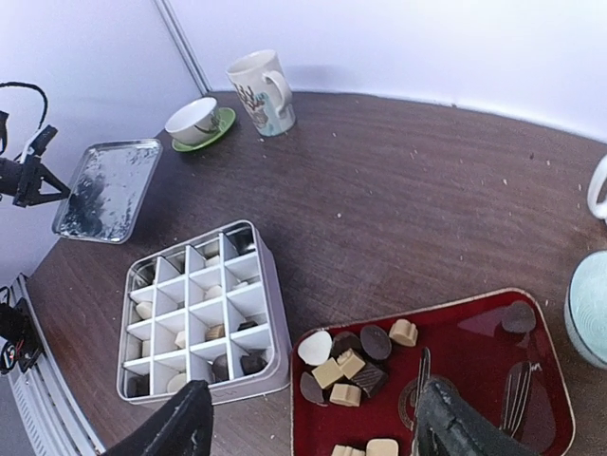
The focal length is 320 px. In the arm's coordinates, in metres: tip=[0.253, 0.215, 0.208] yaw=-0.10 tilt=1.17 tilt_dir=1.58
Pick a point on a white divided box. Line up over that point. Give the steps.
White divided box: pixel (215, 279)
Where the gripper would land: (371, 437)
Offset right in the image ≈ -0.152 m
Offset up in the image ≈ 0.168 m
Image right, in the arm's axes = (cos(yaw), sin(yaw)) = (cos(-0.10), sin(-0.10)) = (0.995, -0.100)
Image up, in the arm's axes = (-sin(yaw), cos(yaw)) = (0.100, 0.995)
Move = offset right × image right + offset up × image up = -0.152 × (0.995, -0.100) + 0.168 × (0.100, 0.995) = (-0.134, 0.182) m
Goal = tip + move = (0.253, 0.215) + (-0.134, 0.182) = (0.119, 0.397) m
Length of the move = √((-0.134)² + 0.182²) = 0.226 m
Lined up before moving (within 0.02 m)? 0.226 ≥ 0.02, so no
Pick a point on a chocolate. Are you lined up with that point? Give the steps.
Chocolate: pixel (376, 342)
Where the gripper would land: (371, 437)
Offset right in the image ≈ 0.012 m
Offset up in the image ≈ 0.085 m
Image right, in the arm's axes = (cos(yaw), sin(yaw)) = (cos(-0.10), sin(-0.10)) = (0.995, -0.100)
Image up, in the arm's axes = (-sin(yaw), cos(yaw)) = (0.100, 0.995)
Move = offset right × image right + offset up × image up = 0.012 × (0.995, -0.100) + 0.085 × (0.100, 0.995) = (0.020, 0.083) m
Goal = tip + move = (0.253, 0.215) + (0.020, 0.083) = (0.273, 0.298) m
Length of the move = √(0.020² + 0.083²) = 0.085 m
Lined up (within 0.02 m)? 0.085 ≥ 0.02, so no
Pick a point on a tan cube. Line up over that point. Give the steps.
Tan cube: pixel (403, 332)
Where the gripper would land: (371, 437)
Offset right in the image ≈ 0.037 m
Offset up in the image ≈ 0.088 m
Image right, in the arm's axes = (cos(yaw), sin(yaw)) = (cos(-0.10), sin(-0.10)) = (0.995, -0.100)
Image up, in the arm's axes = (-sin(yaw), cos(yaw)) = (0.100, 0.995)
Move = offset right × image right + offset up × image up = 0.037 × (0.995, -0.100) + 0.088 × (0.100, 0.995) = (0.046, 0.084) m
Goal = tip + move = (0.253, 0.215) + (0.046, 0.084) = (0.299, 0.299) m
Length of the move = √(0.046² + 0.084²) = 0.096 m
Lined up before moving (within 0.02 m)? 0.096 ≥ 0.02, so no
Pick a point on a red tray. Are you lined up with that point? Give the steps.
Red tray: pixel (475, 355)
Where the gripper would land: (371, 437)
Offset right in the image ≈ 0.101 m
Offset up in the image ≈ 0.059 m
Image right, in the arm's axes = (cos(yaw), sin(yaw)) = (cos(-0.10), sin(-0.10)) = (0.995, -0.100)
Image up, in the arm's axes = (-sin(yaw), cos(yaw)) = (0.100, 0.995)
Move = offset right × image right + offset up × image up = 0.101 × (0.995, -0.100) + 0.059 × (0.100, 0.995) = (0.106, 0.049) m
Goal = tip + move = (0.253, 0.215) + (0.106, 0.049) = (0.359, 0.264) m
Length of the move = √(0.106² + 0.049²) = 0.117 m
Lined up (within 0.02 m)? 0.117 ≥ 0.02, so no
